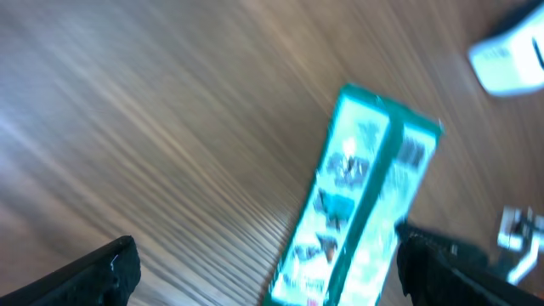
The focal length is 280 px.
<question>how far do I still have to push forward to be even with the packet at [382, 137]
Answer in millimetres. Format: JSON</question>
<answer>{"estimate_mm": 226}</answer>
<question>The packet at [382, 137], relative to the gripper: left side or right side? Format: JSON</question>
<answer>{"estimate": "right"}</answer>
